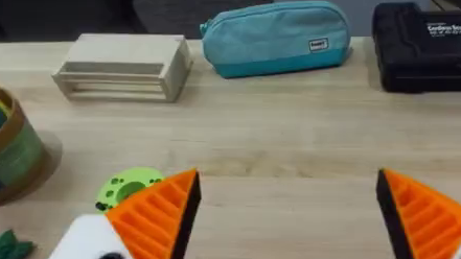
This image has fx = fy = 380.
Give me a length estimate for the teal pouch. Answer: 23.3 centimetres.
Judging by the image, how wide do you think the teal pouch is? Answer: 10.7 centimetres.
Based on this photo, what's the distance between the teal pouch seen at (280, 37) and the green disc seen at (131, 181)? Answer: 31.1 centimetres.
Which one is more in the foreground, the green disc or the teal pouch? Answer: The green disc.
